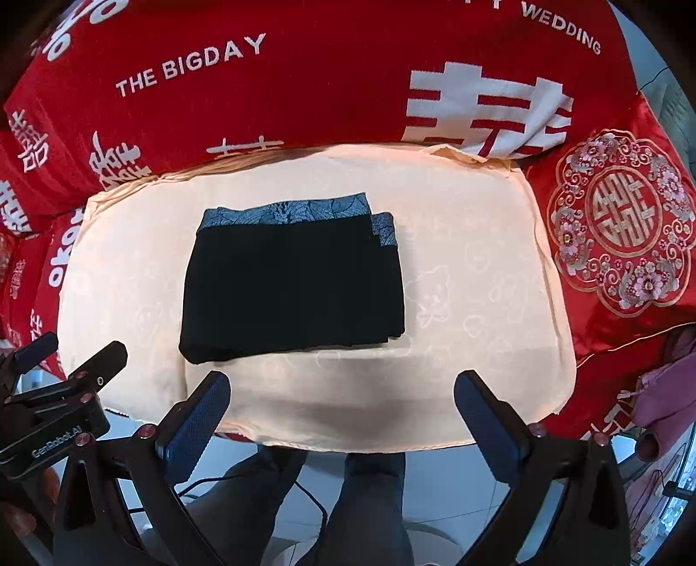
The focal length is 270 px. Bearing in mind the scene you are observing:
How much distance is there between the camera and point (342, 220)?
0.33 meters

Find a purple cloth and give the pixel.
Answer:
(661, 392)

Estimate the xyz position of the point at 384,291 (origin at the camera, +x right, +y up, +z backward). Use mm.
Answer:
(51, 6, -313)

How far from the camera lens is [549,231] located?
359 millimetres

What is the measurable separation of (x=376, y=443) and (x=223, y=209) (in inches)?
15.84

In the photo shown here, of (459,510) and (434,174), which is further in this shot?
(459,510)

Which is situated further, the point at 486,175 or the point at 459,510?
the point at 459,510

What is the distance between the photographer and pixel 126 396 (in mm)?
371

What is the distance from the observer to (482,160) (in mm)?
398

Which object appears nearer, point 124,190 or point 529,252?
point 529,252

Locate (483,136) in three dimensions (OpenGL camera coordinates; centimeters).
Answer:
(26.0, 29.0, -37.5)

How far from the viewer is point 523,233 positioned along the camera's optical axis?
38.8 cm

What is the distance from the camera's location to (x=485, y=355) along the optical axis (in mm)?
343

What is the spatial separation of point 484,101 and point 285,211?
0.38 m

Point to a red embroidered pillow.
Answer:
(622,226)

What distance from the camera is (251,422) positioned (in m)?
0.35

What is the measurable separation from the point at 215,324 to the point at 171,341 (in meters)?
0.17

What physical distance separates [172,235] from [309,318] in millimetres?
357

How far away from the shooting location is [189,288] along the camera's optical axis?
12.62 inches
